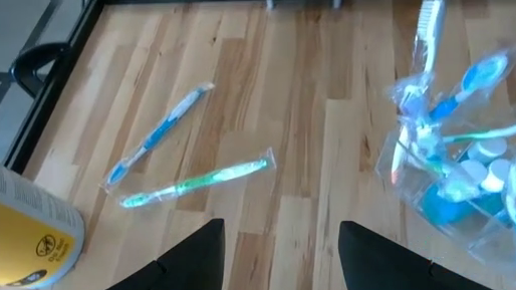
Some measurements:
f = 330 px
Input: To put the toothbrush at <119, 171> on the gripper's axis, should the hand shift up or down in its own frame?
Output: Down.
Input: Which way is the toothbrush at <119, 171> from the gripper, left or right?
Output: Left.
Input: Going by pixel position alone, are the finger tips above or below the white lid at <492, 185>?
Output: Below.
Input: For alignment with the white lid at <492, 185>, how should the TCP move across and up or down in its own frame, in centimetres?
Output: 18.6 cm to the right / 3.6 cm down.
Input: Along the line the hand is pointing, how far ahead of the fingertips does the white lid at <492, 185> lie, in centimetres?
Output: 15.2 cm.
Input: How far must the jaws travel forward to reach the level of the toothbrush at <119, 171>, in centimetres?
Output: 31.0 cm.
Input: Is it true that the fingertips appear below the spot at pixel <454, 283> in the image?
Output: No.
